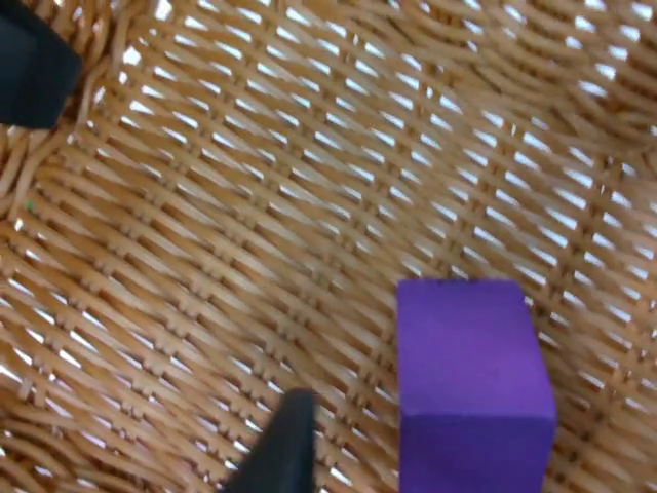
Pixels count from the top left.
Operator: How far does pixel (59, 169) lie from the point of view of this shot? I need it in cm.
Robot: Estimated at 18.4 cm.
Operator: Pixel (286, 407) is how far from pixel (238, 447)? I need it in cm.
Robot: Roughly 7.6 cm in a straight line.
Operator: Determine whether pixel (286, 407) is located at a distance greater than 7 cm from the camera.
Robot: Yes.
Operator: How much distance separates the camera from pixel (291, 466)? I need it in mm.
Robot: Around 85 mm.
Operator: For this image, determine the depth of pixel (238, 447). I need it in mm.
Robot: 175 mm from the camera.
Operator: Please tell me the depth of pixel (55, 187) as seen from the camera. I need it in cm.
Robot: Close to 18.4 cm.
